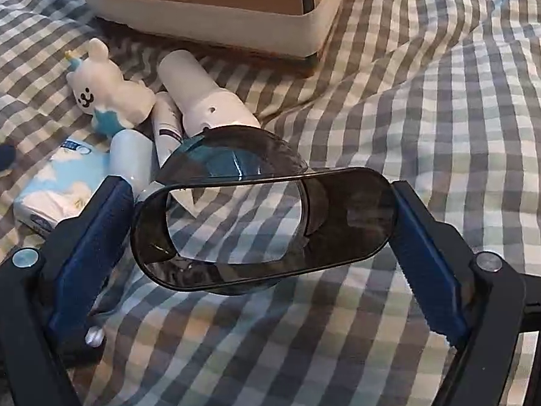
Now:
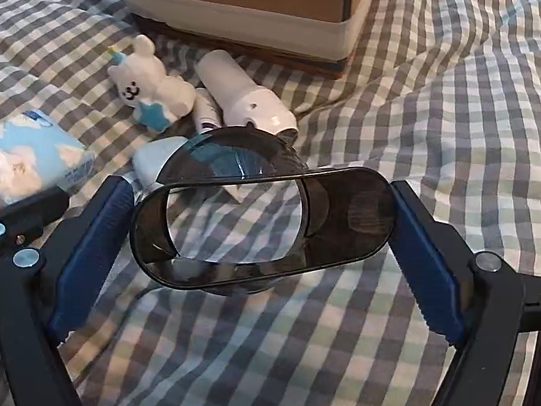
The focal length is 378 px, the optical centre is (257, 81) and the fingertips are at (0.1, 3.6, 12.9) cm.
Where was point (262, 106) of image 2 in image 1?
[221, 110]
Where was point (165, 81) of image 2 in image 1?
[122, 86]
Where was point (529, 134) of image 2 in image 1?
[522, 135]
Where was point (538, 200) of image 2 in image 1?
[533, 215]
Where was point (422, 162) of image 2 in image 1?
[396, 171]
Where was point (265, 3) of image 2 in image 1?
out of view
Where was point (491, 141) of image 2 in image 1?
[477, 144]
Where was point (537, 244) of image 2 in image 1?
[528, 270]
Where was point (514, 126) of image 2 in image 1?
[505, 126]
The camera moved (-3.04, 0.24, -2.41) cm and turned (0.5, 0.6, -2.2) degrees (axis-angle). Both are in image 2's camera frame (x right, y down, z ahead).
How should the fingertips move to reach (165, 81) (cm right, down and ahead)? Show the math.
Match in image 1: (122, 86)
Lens distortion: too large to triangulate
Depth ≈ 27.1 cm
Right of the camera = (x - centre x) · depth / focal length = (165 - 257) · 27.1 / 378 = -6.6 cm
Down from the camera = (y - centre y) · depth / focal length = (81 - 81) · 27.1 / 378 = 0.0 cm
Offset = (right, down, depth) - fingertips = (-6.6, 0.0, 27.1) - (0.1, 3.6, 12.9) = (-6.7, -3.6, 14.2) cm
Is that point where the fingertips would close? no
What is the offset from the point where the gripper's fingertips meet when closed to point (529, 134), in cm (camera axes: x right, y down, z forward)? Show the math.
Match in image 1: (522, 135)
Lens distortion: too large to triangulate
Depth ≈ 18.6 cm
Right of the camera ≈ 16.6 cm
Down from the camera ≈ 3.3 cm
Offset = (right, down, depth) - fingertips = (16.6, 3.3, 18.6) - (0.1, 3.6, 12.9) = (16.5, -0.3, 5.7) cm
Is that point where the fingertips would close? no
